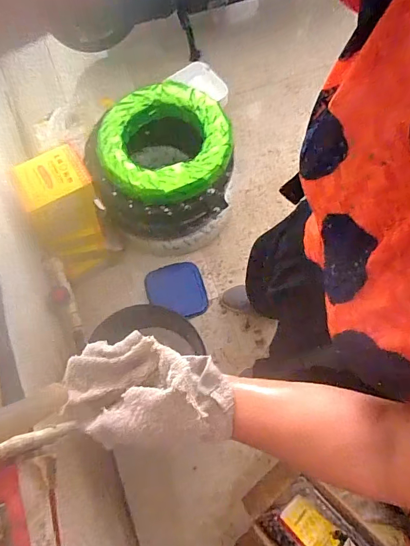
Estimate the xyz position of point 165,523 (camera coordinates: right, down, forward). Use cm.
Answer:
(-13.4, 81.3, 114.8)

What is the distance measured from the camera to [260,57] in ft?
5.570

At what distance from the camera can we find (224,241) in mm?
1408

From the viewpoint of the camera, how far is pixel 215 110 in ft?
3.858

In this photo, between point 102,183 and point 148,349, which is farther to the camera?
point 102,183

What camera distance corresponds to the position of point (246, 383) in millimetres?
378

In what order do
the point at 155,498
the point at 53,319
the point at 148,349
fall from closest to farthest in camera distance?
1. the point at 148,349
2. the point at 53,319
3. the point at 155,498

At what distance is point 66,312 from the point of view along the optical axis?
1091mm

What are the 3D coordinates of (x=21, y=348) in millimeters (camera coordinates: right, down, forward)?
(-506, 206, 961)

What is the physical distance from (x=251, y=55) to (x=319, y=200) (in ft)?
5.369

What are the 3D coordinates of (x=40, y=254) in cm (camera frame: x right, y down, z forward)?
(-50.0, -5.4, 107.5)

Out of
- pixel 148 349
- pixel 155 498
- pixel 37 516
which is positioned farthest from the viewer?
pixel 155 498

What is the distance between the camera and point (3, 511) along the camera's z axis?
1.515 ft

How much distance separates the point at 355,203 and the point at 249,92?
1707 millimetres

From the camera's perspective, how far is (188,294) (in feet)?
4.360

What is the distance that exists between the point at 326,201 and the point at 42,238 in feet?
3.154

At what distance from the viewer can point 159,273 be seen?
52.27 inches

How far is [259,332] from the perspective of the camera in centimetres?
130.7

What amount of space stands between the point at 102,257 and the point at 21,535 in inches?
37.42

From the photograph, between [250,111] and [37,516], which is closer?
[37,516]

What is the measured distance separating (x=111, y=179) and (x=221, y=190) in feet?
1.117

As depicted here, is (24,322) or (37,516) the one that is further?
(24,322)

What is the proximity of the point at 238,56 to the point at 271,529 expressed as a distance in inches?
69.30
